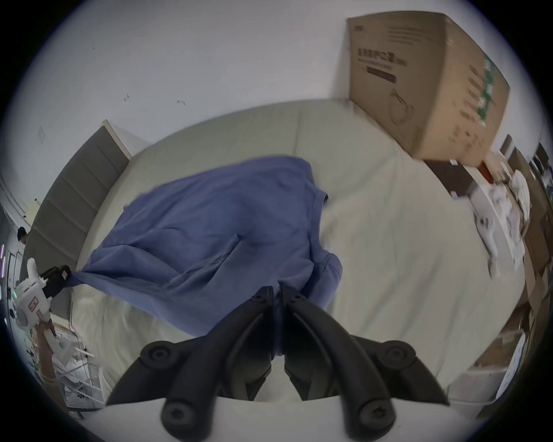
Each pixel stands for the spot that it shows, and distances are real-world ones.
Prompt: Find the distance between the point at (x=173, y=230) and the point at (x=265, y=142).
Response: 14.9 in

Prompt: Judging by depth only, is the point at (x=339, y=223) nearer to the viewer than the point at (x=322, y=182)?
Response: Yes

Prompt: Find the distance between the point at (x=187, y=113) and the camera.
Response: 28.2 in

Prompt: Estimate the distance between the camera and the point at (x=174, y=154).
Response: 23.6 in

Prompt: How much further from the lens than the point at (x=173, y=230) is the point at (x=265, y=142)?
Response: 6.7 in

